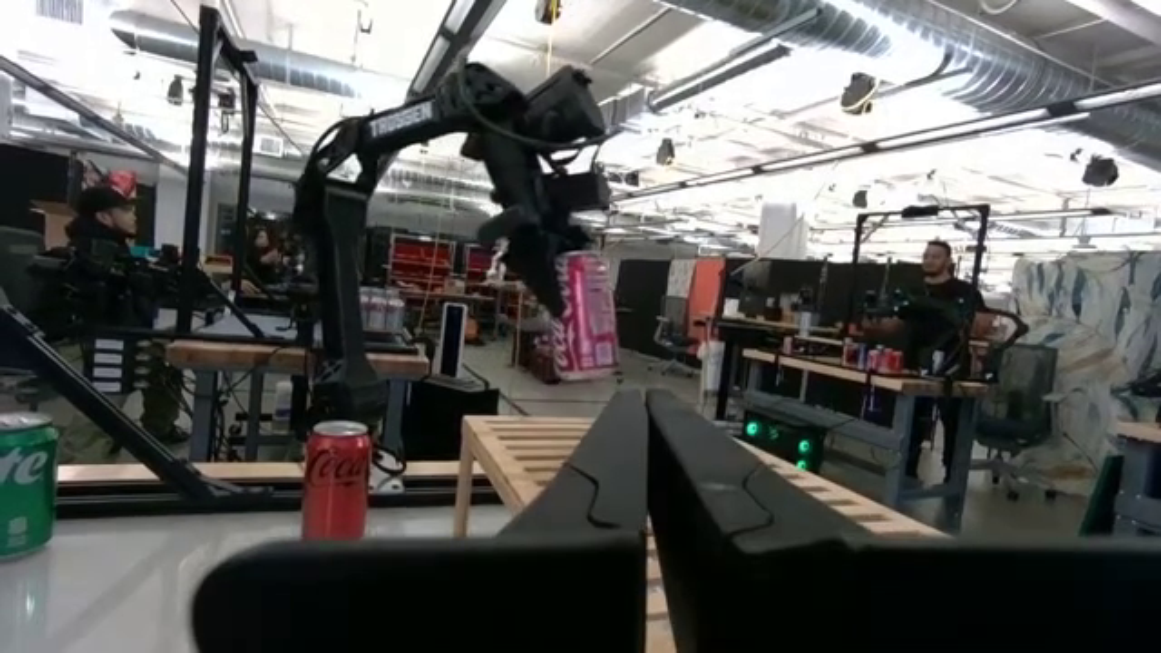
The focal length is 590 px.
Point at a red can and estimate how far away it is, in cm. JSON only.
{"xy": [336, 481], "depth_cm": 59.8}
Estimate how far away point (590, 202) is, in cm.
58.0
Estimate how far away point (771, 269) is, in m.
3.981
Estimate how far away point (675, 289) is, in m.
4.542
